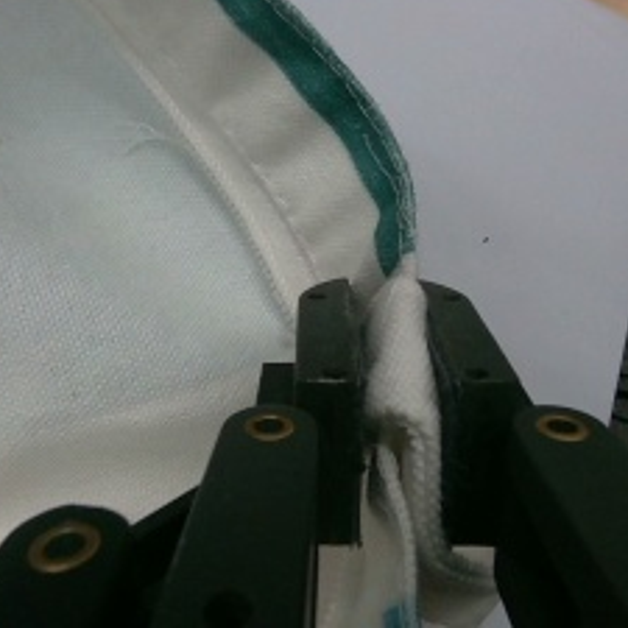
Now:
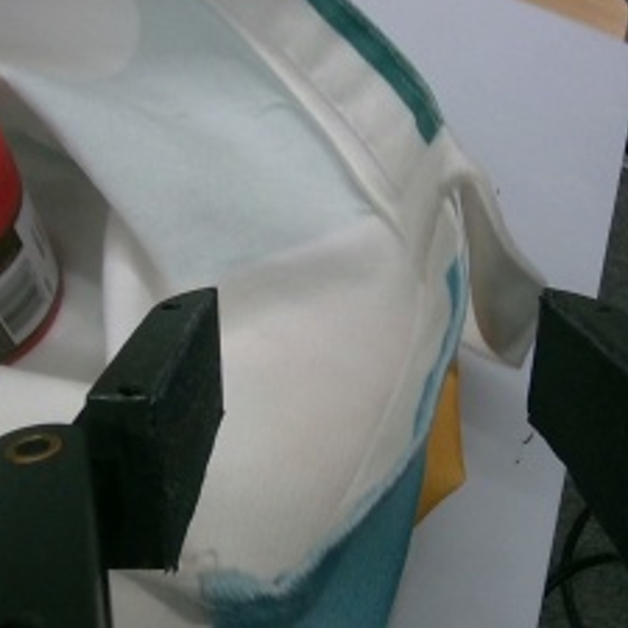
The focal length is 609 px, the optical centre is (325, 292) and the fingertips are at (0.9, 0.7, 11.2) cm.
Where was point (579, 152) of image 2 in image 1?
[608, 174]
